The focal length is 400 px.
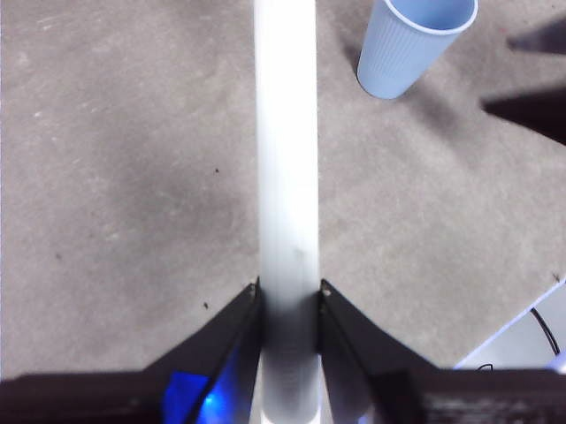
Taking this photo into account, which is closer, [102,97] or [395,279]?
[395,279]

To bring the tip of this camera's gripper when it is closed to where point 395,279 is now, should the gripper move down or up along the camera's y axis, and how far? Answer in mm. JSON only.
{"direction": "down", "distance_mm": 32}

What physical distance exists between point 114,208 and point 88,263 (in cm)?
5.0

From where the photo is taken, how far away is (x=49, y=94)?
1.225 feet

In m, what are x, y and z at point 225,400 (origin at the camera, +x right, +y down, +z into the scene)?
(-0.014, 0.041, 0.088)

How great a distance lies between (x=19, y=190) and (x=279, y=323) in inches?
12.67

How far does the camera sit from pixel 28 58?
0.38 meters

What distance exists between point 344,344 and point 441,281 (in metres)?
0.29

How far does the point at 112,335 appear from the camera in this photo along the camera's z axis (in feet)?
1.02

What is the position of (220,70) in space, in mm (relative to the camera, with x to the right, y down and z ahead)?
(-69, -143, 404)

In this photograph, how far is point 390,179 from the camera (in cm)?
38.5

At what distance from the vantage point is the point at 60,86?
37.7 cm

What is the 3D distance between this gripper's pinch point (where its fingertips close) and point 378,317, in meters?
0.23

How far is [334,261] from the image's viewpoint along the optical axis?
0.35m

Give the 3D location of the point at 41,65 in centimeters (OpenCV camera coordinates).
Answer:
(-23.6, -14.0, 38.2)

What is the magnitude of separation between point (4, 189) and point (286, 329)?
33.1 cm

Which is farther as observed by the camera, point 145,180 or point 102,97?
point 102,97

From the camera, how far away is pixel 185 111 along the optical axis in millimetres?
383

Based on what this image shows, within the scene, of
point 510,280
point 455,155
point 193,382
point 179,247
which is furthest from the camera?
point 455,155

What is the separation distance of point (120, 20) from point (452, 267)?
0.40 m

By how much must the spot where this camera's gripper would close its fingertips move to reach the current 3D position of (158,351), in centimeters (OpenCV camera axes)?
(-10.1, 8.0, 17.7)

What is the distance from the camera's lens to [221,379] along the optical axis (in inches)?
3.27

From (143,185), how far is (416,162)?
0.847ft

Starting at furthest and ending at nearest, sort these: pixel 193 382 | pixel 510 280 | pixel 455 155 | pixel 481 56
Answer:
1. pixel 481 56
2. pixel 455 155
3. pixel 510 280
4. pixel 193 382

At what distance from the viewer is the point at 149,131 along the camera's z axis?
1.221 ft

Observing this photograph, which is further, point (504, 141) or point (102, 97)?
point (504, 141)

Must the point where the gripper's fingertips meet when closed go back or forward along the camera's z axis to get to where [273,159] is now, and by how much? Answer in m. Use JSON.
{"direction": "back", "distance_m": 0.018}
